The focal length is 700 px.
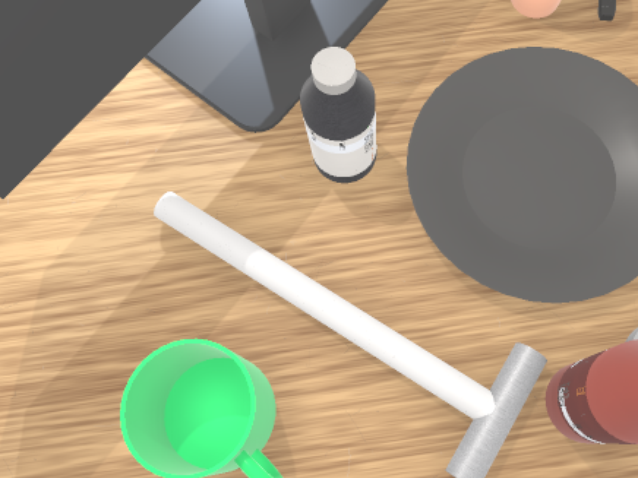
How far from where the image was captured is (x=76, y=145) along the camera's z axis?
0.64 meters

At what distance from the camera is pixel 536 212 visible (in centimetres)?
57.7

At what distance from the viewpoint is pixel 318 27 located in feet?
2.09

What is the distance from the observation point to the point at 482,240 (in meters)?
0.57

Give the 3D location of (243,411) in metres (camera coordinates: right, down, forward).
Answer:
(-0.058, 0.133, 0.555)

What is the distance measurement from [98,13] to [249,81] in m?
0.17

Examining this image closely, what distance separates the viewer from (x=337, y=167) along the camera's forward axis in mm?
568

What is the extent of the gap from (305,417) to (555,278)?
0.23 meters

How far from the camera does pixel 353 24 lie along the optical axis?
63.5cm

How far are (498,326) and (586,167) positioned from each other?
0.523ft

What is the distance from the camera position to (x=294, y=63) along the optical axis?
2.062 ft

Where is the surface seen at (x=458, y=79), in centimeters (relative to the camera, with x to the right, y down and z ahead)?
(12.2, -14.0, 59.7)

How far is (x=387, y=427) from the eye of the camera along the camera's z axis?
1.789 ft

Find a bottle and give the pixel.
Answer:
(340, 116)
